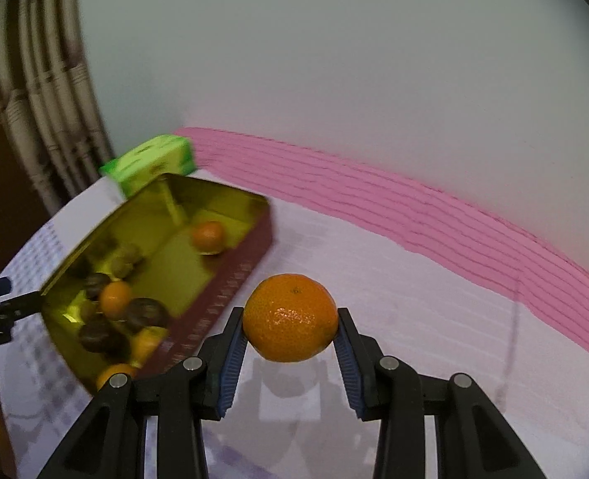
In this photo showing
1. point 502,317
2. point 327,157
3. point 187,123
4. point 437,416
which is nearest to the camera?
point 437,416

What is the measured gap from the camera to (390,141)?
13.15 inches

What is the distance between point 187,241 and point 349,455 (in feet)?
0.875

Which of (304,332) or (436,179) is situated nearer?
(304,332)

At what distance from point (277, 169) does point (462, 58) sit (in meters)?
0.311

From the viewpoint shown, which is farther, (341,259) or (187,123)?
(187,123)

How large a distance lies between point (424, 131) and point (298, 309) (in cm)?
31.5

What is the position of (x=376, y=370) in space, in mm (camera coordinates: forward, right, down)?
(73, 27, 42)

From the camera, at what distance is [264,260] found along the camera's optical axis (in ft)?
0.847

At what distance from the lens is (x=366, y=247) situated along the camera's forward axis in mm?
264

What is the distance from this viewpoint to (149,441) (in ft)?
0.421

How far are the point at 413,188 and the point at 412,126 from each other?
88mm

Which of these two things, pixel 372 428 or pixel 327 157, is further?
pixel 327 157

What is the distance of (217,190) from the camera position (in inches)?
10.97

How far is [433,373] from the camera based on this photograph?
0.168m

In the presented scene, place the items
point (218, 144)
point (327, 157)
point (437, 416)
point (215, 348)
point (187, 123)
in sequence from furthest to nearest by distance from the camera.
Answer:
1. point (187, 123)
2. point (218, 144)
3. point (327, 157)
4. point (215, 348)
5. point (437, 416)

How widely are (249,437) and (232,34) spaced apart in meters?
0.547

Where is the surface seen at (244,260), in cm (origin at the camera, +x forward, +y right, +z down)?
(22.3, -4.4, 1.9)

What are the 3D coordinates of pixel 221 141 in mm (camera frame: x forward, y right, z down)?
(459, -141, -191)

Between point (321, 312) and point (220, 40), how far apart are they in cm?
49.4

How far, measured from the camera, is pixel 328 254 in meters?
0.261

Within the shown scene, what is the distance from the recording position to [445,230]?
27.6 centimetres

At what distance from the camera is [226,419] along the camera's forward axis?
0.492 feet
